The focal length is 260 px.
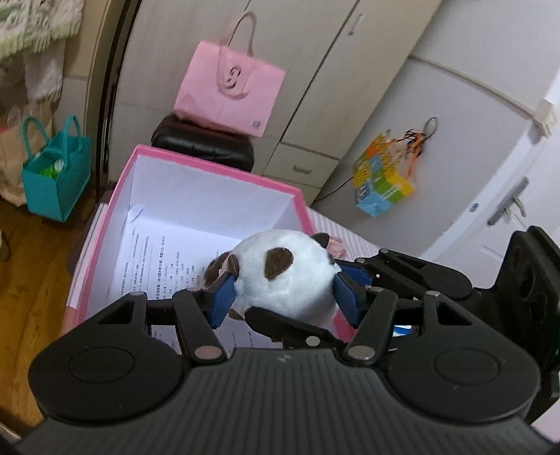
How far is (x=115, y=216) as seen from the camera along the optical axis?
198 millimetres

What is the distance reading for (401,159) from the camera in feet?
2.780

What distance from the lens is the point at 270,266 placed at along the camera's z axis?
5.67 inches

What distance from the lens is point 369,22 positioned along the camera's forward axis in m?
0.758

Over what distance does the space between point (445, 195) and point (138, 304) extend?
0.857m

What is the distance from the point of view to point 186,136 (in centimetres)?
75.5

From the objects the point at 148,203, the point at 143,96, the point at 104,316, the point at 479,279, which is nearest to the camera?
the point at 104,316

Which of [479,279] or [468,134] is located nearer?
[468,134]

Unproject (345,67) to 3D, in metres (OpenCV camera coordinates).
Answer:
(0.246, -0.588, 0.890)

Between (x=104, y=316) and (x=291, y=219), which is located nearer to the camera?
(x=104, y=316)

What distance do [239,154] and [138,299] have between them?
2.595 feet

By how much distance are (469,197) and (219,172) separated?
71.6cm

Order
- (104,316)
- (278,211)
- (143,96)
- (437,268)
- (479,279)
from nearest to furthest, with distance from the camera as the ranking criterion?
(104,316) < (437,268) < (278,211) < (143,96) < (479,279)

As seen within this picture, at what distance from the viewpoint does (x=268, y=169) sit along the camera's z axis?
1171 millimetres

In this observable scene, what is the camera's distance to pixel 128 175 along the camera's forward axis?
0.743ft

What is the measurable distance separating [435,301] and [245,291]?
102 mm

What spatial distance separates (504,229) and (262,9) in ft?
3.874

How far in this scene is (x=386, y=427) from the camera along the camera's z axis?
3.5 cm

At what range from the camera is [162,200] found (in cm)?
29.2

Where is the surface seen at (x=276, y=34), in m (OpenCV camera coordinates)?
(-0.022, -0.627, 0.743)

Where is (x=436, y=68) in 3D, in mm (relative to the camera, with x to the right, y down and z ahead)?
(618, -597, 794)

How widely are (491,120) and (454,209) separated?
0.317 m

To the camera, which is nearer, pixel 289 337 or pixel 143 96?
pixel 289 337
